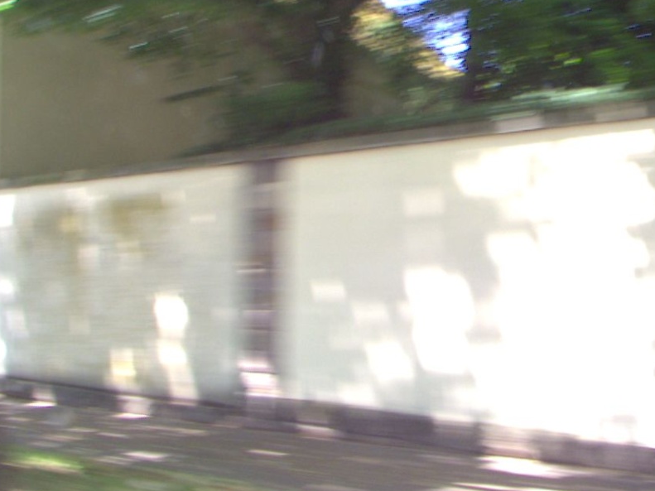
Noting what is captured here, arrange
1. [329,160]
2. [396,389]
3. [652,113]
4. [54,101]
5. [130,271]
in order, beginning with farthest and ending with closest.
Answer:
[54,101]
[130,271]
[329,160]
[396,389]
[652,113]

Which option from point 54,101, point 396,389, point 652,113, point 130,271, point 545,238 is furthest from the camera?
point 54,101

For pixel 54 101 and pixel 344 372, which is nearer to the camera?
pixel 344 372

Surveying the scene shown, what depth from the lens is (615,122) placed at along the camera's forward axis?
6.11 m

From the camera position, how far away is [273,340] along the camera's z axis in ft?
28.1

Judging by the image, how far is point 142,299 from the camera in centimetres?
1013

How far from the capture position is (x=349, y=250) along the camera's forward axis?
7.94m

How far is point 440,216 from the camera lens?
7224 millimetres

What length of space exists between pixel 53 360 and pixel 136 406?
72.2 inches

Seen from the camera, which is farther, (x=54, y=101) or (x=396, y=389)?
(x=54, y=101)

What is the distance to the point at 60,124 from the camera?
46.3 ft

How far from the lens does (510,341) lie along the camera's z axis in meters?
6.70

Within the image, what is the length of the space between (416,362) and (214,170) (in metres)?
3.36

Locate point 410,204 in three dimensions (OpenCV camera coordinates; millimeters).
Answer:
(767, -364, 7447)

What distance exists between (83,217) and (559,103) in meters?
6.65

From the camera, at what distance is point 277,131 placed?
8.81 m

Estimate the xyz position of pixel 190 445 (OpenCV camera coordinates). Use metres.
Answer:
(-1.25, 1.80, 7.84)

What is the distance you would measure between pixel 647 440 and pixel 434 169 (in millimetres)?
2926

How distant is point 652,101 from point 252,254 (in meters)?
4.51

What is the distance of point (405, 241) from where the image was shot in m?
7.48

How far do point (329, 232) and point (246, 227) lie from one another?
46.0 inches

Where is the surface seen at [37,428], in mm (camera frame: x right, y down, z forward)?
(-3013, 1882, 9200)

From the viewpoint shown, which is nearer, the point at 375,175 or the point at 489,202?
the point at 489,202
